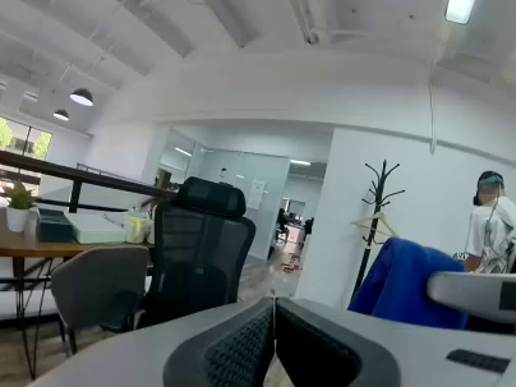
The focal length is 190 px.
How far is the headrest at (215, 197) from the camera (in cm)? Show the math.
Actual size ~ 33.7 cm
Edge pixels: (179, 190), (244, 204)
Size in pixels = sqrt((244 - 179)**2 + (204 - 190)**2) = 66 px
Depth = focal length * actual size / size in pixels = 190 * 33.7 / 66 = 97.0 cm
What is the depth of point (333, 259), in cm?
179.4
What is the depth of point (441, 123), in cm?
149.3
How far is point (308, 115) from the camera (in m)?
2.040
